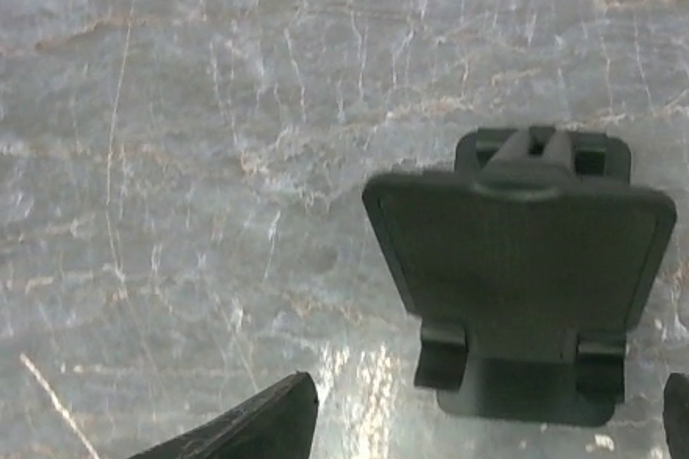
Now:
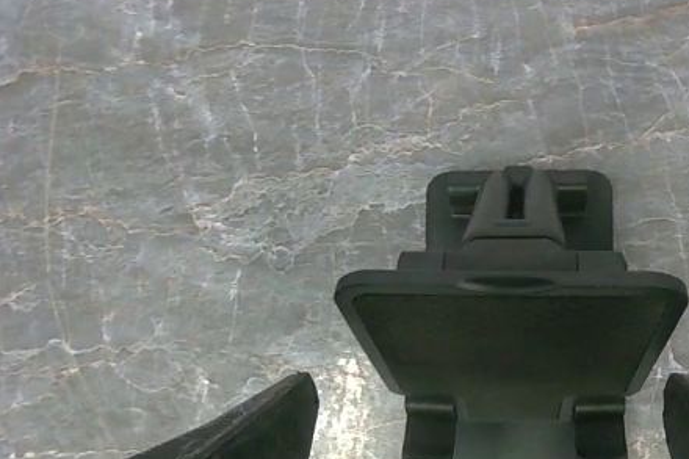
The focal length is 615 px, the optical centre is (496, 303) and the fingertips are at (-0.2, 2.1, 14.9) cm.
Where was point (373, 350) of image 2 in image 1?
[393, 261]
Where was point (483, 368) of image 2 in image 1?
[491, 287]
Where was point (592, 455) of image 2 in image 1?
[590, 391]
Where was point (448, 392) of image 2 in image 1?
[460, 316]
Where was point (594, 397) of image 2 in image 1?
[595, 331]
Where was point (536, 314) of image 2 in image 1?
[540, 225]
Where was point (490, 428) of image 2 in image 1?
[499, 366]
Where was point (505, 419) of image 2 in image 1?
[512, 355]
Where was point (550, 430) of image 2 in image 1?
[554, 370]
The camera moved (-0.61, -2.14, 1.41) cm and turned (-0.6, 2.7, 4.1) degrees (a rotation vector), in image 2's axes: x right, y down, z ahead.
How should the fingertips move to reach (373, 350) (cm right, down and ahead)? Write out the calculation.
Same point in image 1: (393, 261)
Lens distortion: small
Corrected for the turn = (393, 261) rotated by (0.6, -2.7, -4.1) degrees = (360, 263)
Shift in y = 263 − 350 = -87 px
Pixels from centre = 263 − 303 = -40 px
Depth = (focal length × move down − pixels from centre × move ahead) / shift = (615 × (-2.14) − (-40) × 1.41) / (-87) = (-1316.1 − (-56.4)) / (-87) = -1259.7 / (-87) = 14.5 cm
Right of the camera = (x − centre x) × depth / focal length = (373 − 496) × 14.5 / 615 = -2.9 cm
Down from the camera = (y − centre y) × depth / focal length = (350 − 303) × 14.5 / 615 = 1.1 cm
From the fingertips = (right, down, depth) − fingertips = (-2.9, 1.1, 14.5) − (-0.2, 2.1, 14.9) = (-2.7, -1.0, -0.4) cm
Between the fingers? maybe
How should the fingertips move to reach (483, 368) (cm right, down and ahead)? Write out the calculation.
Same point in image 1: (491, 287)
Lens distortion: small
Corrected for the turn = (491, 287) rotated by (0.6, -2.7, -4.1) degrees = (461, 282)
Shift in y = 282 − 368 = -86 px
Pixels from centre = 282 − 303 = -21 px
Depth = (focal length × move down − pixels from centre × move ahead) / shift = (615 × (-2.14) − (-21) × 1.41) / (-86) = (-1316.1 − (-29.61)) / (-86) = -1286.49 / (-86) = 15.0 cm
Right of the camera = (x − centre x) × depth / focal length = (483 − 496) × 15.0 / 615 = -0.3 cm
Down from the camera = (y − centre y) × depth / focal length = (368 − 303) × 15.0 / 615 = 1.6 cm
From the fingertips = (right, down, depth) − fingertips = (-0.3, 1.6, 15.0) − (-0.2, 2.1, 14.9) = (-0.1, -0.5, 0.1) cm
Between the fingers? yes
